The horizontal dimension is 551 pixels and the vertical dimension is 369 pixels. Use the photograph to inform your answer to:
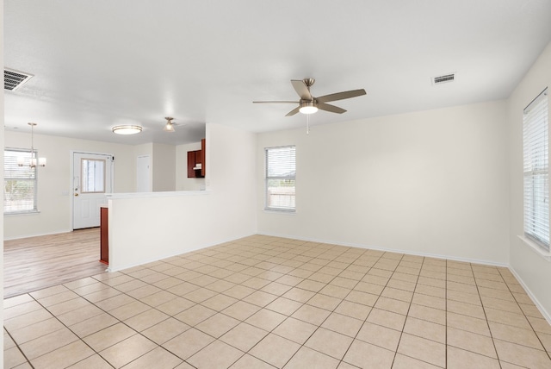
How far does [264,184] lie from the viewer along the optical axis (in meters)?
6.43

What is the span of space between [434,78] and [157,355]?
3.94 meters

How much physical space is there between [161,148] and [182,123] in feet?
9.94

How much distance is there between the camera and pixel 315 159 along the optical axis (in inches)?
222

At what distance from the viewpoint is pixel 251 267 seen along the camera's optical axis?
157 inches

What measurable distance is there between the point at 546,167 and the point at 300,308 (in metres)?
2.79

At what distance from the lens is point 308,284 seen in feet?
10.9

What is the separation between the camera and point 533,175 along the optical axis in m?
2.96

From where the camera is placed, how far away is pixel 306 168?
18.9 feet

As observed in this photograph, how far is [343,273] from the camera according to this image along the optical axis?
12.1ft

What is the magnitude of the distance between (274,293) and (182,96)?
296cm

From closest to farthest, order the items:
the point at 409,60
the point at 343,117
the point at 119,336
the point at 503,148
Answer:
the point at 119,336 < the point at 409,60 < the point at 503,148 < the point at 343,117

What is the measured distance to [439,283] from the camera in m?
3.33

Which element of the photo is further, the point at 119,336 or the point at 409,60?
the point at 409,60

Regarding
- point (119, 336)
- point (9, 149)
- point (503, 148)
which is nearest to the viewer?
point (119, 336)

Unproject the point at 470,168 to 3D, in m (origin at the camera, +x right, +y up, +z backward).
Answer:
(3.05, 0.25, -4.10)

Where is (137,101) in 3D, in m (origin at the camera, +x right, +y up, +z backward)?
(-2.09, 1.26, -3.97)

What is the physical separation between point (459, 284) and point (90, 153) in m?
8.73

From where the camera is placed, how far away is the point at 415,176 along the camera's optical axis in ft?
14.9

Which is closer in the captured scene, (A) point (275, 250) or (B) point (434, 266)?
(B) point (434, 266)

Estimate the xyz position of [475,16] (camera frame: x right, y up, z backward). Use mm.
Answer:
(1514, 1267, -1982)

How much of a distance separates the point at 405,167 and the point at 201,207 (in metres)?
3.90

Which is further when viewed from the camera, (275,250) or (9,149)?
(9,149)
